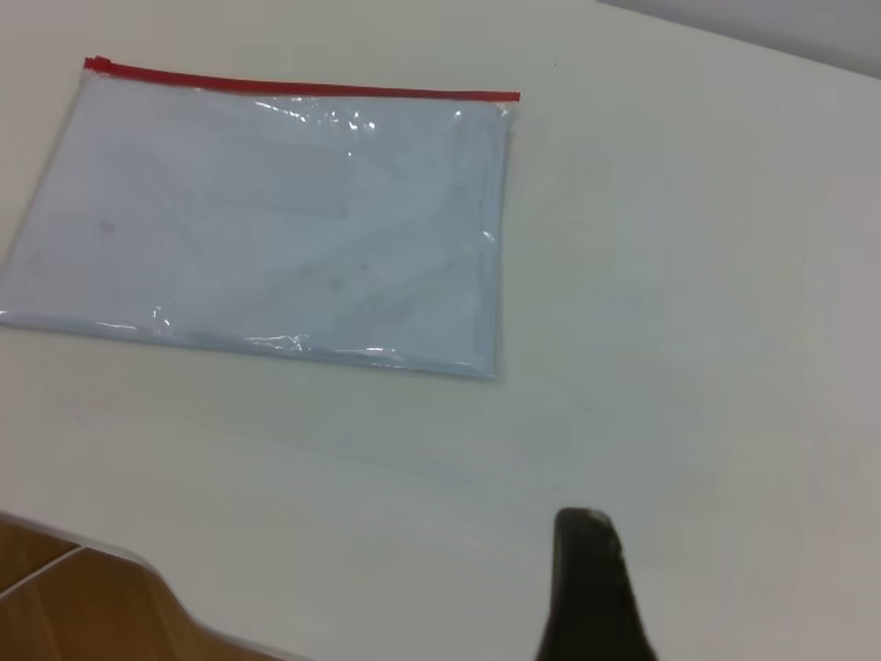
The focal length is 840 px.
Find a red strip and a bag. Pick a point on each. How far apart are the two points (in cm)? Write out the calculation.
Red strip: pixel (99, 65), depth ≈ 63.5 cm
Bag: pixel (280, 219), depth ≈ 57.6 cm
Gap across the image ≈ 19.1 cm
Depth gap = 63.5 − 57.6 = 5.9 cm
Straight-line distance = √(gap across the image² + depth gap²) = √(19.1² + 5.9²) = 20.0 cm
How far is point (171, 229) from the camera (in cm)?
56.5
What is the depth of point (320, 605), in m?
0.451
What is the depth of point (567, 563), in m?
0.106
